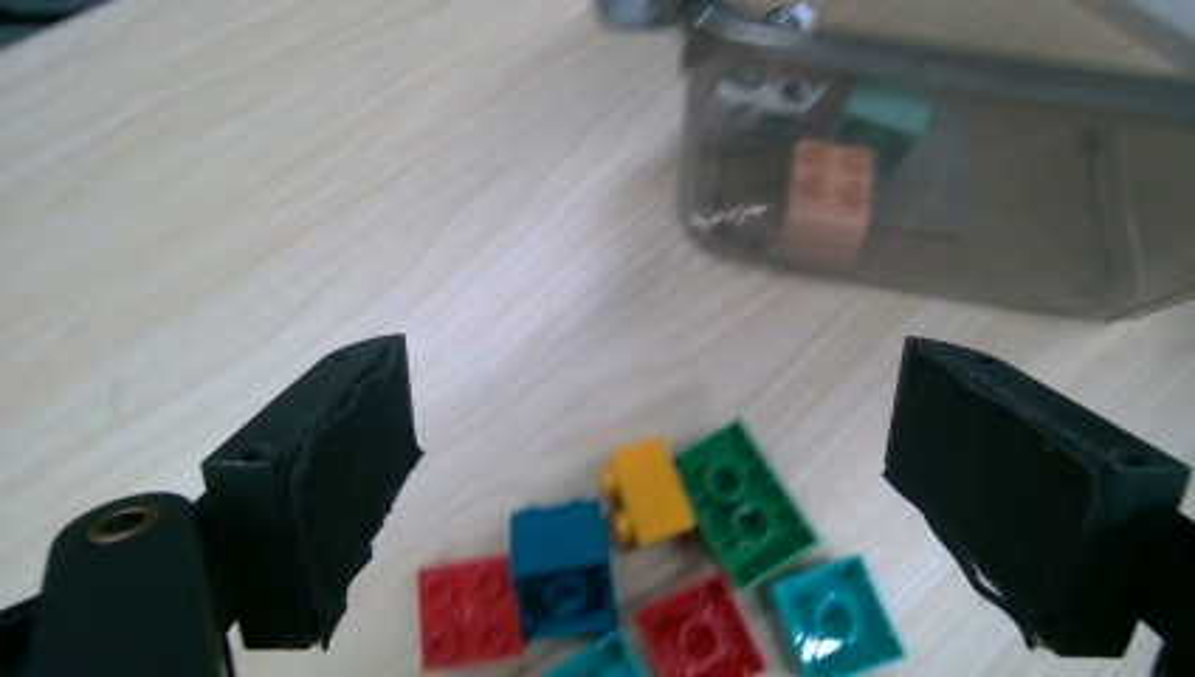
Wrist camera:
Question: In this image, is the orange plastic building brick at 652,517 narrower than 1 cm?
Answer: No.

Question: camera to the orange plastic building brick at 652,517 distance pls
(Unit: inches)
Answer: 7.7 in from the camera.

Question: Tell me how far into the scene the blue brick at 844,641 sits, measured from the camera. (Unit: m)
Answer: I'd estimate 0.191 m.

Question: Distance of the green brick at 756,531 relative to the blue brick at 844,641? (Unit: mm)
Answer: roughly 41 mm

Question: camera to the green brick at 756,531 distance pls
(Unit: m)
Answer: Approximately 0.205 m.

